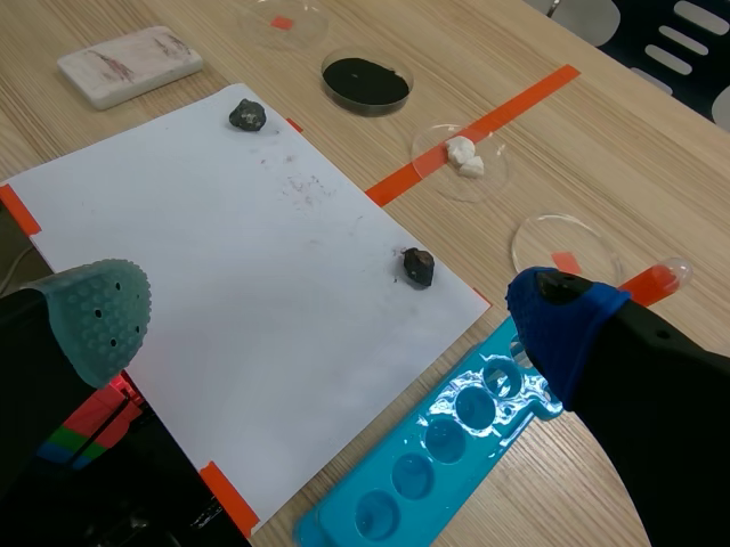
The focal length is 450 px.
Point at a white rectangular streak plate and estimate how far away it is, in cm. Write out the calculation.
Location: (129, 66)
Endpoints: (74, 86), (186, 45)
Span in the image = √((186 - 74)² + (86 - 45)²) = 119 px
True span ≈ 9.9 cm
Distance from the camera = focal length · true span / span in the image = 450 · 9.9 / 119 = 37.4 cm
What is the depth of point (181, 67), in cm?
38.8
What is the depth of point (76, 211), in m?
0.316
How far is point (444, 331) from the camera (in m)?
0.312
